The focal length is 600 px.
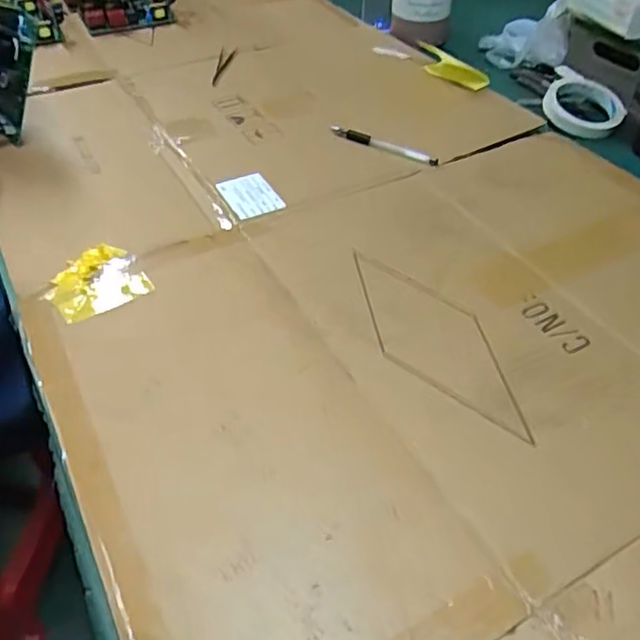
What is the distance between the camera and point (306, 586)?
0.336 meters

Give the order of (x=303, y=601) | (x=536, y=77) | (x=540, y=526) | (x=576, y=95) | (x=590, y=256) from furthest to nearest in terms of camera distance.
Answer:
(x=536, y=77) → (x=576, y=95) → (x=590, y=256) → (x=540, y=526) → (x=303, y=601)

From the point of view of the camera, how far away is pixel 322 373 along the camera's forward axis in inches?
17.57

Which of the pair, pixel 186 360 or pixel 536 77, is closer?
pixel 186 360

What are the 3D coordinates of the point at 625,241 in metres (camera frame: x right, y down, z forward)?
(0.293, -0.075, 0.577)

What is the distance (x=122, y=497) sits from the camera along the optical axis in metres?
0.382

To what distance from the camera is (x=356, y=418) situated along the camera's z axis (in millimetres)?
420

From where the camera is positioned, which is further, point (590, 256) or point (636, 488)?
point (590, 256)

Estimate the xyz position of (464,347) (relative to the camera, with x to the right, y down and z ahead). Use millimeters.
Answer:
(114, 22, 475)

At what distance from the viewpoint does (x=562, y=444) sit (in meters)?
0.417

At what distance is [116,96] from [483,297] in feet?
1.897

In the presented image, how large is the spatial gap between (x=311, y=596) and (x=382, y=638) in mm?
43

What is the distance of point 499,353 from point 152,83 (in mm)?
626

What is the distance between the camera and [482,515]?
0.375m

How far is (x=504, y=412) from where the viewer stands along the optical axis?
430 mm

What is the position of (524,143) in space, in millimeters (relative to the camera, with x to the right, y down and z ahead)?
(244, -210, 716)

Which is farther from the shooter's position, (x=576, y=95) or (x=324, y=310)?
(x=576, y=95)

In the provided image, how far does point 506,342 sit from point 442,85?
1.560 feet

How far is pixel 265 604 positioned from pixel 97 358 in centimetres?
22.8

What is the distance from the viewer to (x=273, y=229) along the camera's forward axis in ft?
1.901

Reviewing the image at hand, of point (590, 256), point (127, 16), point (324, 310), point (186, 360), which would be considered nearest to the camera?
point (186, 360)

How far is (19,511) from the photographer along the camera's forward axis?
113.6 cm

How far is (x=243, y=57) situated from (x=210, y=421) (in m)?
0.665
